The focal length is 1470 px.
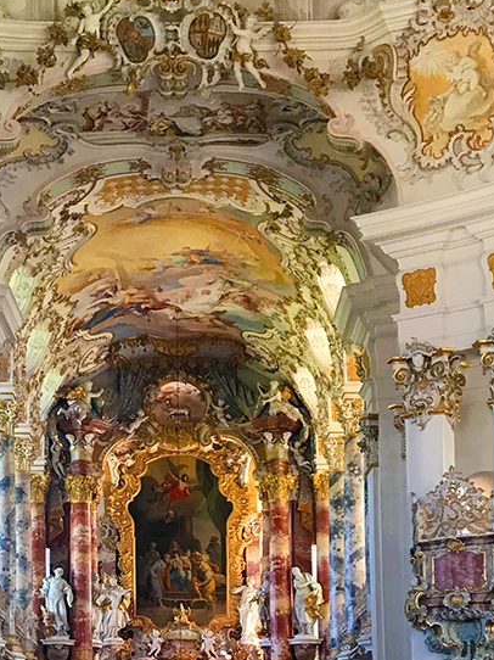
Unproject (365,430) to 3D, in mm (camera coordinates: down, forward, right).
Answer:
(1472, 21547, 1735)

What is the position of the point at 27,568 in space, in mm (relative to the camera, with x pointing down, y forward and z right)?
(4989, 30405, -4619)

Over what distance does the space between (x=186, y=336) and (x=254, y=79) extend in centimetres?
1430

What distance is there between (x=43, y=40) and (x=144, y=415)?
16321mm

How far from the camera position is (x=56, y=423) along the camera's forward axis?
34.3 m

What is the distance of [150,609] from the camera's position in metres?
34.9

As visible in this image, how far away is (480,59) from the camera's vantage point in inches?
739

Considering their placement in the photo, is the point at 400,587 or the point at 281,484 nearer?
the point at 400,587

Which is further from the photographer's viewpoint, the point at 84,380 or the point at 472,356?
the point at 84,380

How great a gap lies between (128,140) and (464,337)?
20.8ft

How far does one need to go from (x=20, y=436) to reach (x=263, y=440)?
8.27 m

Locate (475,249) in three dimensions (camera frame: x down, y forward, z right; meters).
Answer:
(-0.99, 18.59, 2.82)

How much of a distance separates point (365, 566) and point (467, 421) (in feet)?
24.3

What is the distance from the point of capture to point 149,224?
2604 cm

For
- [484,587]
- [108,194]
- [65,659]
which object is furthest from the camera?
[65,659]

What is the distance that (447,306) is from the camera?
1861 centimetres

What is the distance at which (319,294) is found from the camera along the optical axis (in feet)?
84.5

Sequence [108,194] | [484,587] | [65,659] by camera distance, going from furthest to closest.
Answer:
[65,659]
[108,194]
[484,587]

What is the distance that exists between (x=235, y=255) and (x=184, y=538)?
1046cm

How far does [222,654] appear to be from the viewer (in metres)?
33.8

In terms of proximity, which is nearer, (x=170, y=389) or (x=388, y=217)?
(x=388, y=217)

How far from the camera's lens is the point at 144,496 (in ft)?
118

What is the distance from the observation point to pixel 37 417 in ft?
102
